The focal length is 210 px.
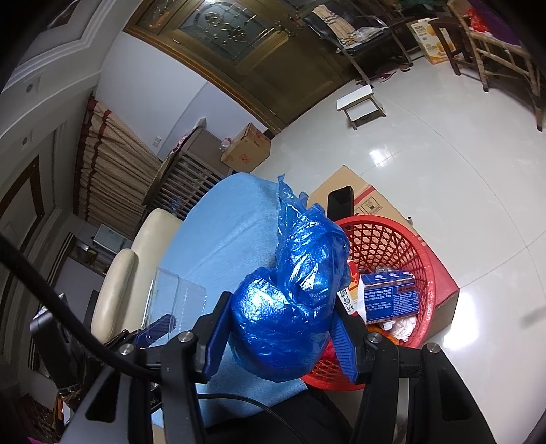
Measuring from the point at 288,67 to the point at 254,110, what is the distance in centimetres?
68.9

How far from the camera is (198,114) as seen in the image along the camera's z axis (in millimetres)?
2145

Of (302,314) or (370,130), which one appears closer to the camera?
(302,314)

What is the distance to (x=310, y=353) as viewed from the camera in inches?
3.86

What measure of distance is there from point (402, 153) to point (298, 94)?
172.0 cm

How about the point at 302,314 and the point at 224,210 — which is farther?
the point at 224,210

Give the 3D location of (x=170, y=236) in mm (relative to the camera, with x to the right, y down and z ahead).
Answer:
(-623, -25, 1124)

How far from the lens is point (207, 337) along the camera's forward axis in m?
0.077

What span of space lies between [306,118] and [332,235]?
241.6 centimetres

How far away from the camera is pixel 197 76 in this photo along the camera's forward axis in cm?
174.5

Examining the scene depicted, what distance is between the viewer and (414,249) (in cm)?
20.9

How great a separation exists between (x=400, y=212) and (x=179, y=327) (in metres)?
0.930

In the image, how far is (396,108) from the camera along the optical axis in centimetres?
108.7

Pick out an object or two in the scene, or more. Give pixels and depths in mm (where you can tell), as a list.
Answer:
- cream chair (119, 283): 791 mm
- crumpled blue plastic bag (290, 294): 99 mm
- clear tray (177, 297)
- flat cardboard box (358, 195): 478 mm

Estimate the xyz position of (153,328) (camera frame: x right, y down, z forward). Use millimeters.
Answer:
(-144, 103, 201)

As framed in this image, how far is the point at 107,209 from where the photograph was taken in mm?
3102

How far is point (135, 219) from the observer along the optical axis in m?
3.381

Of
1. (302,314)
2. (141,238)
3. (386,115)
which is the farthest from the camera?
(386,115)
